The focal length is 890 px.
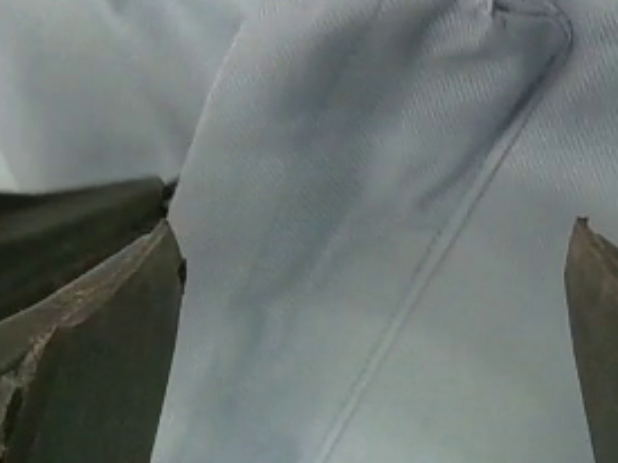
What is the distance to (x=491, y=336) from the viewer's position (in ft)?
0.712

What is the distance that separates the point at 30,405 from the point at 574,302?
0.085 m

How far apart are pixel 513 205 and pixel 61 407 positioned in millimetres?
129

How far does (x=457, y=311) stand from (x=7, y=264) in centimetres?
10.5

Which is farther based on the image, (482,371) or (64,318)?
(482,371)

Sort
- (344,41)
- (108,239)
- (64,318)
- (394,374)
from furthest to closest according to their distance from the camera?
1. (394,374)
2. (108,239)
3. (344,41)
4. (64,318)

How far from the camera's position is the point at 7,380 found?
91 mm

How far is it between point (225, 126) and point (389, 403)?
0.095 metres

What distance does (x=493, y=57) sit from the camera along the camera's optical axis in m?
0.182

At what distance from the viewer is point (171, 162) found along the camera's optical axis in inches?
9.19

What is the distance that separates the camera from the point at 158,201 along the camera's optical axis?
0.693ft

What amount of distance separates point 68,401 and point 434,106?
0.115 metres

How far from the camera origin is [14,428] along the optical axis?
0.092m

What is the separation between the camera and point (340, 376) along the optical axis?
0.826 feet

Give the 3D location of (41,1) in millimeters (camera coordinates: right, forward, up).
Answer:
(-72, 243, 63)

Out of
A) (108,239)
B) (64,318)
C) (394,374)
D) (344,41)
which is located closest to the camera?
(64,318)

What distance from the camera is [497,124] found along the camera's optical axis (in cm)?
19.5

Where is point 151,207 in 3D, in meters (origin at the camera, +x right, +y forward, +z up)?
(-0.036, 0.210, 0.006)

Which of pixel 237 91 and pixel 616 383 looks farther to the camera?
pixel 237 91

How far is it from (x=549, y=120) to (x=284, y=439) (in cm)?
13.1

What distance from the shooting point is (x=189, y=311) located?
0.230m

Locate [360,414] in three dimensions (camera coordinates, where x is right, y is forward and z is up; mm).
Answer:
(15, 254, -51)

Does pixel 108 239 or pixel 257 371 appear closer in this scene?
pixel 108 239
